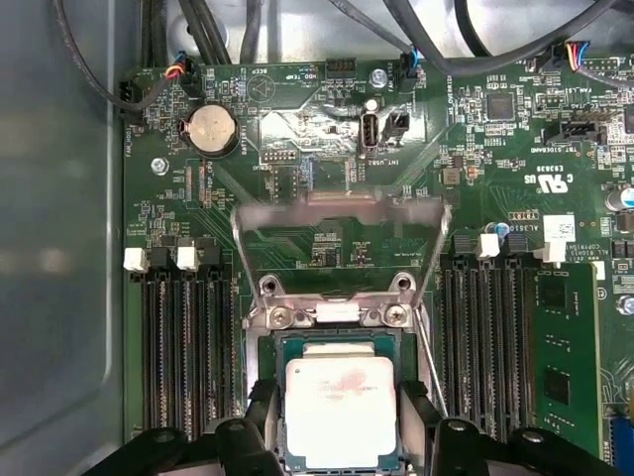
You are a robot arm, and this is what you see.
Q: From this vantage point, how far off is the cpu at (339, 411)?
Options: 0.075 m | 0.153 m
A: 0.153 m
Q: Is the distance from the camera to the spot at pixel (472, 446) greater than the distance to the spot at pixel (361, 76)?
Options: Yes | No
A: No
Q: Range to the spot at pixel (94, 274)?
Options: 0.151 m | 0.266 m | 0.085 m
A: 0.151 m
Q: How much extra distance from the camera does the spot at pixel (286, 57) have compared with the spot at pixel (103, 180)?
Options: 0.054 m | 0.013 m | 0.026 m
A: 0.026 m
